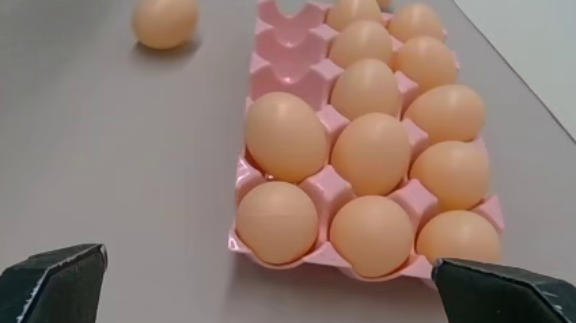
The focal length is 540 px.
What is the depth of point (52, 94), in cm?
33.8
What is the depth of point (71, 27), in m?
0.38
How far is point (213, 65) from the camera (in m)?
0.37
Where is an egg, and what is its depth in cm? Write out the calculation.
Location: (277, 215)
Endpoints: (251, 192), (306, 252)
Size in the image = sqrt((306 - 251)**2 + (252 - 192)**2) = 81 px
Actual size ~ 3.8 cm
Depth = focal length * actual size / size in the image = 540 * 3.8 / 81 = 25.3 cm
